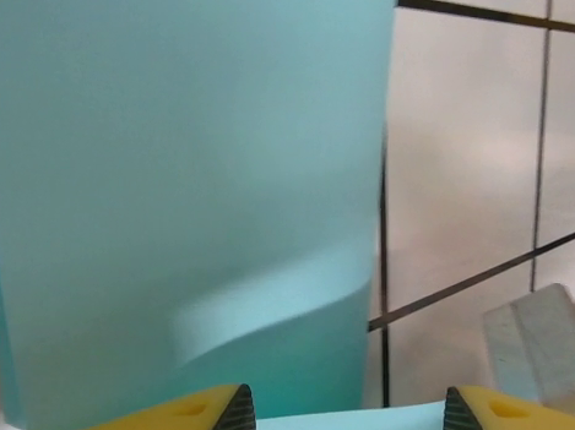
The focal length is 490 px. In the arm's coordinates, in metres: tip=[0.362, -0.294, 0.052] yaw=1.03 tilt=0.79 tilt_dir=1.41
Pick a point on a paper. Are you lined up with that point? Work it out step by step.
Paper: at (171, 96)
Spot straight below the gripper: (234, 340)
Error right in the picture ≈ -0.013 m
Error up in the picture ≈ 0.061 m
Picture right, in the arm's axes = (cos(yaw), sin(yaw)) = (cos(1.03), sin(1.03)) = (0.515, 0.857)
Picture up, in the arm's axes = (-sin(yaw), cos(yaw)) = (-0.857, 0.515)
Move = error right × picture right + error up × picture up = -0.013 × (0.515, 0.857) + 0.061 × (-0.857, 0.515) = (-0.059, 0.020) m
Target = tip + move = (0.362, -0.294) + (-0.059, 0.020) = (0.303, -0.274) m
Distance to move = √((-0.059)² + 0.020²) = 0.062 m
Lined up (within 0.02 m)? 0.062 ≥ 0.02, so no
